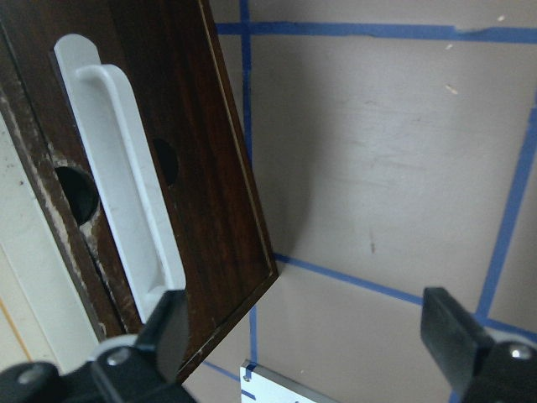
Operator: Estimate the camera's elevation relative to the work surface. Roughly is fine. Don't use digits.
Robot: Thirty-two centimetres
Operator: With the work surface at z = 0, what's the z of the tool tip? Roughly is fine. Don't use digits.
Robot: Twenty-one centimetres
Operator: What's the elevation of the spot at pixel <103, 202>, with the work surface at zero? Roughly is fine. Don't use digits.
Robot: Seventeen centimetres
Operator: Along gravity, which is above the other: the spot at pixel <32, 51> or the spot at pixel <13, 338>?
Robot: The spot at pixel <13, 338>
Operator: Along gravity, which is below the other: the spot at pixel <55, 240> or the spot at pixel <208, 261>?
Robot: The spot at pixel <208, 261>
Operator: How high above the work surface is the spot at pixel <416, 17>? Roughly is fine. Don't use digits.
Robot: Zero centimetres
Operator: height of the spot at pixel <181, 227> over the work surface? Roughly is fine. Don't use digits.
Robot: Eleven centimetres
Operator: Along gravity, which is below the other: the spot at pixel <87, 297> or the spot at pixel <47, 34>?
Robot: The spot at pixel <47, 34>
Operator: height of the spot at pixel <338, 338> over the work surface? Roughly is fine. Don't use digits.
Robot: Zero centimetres
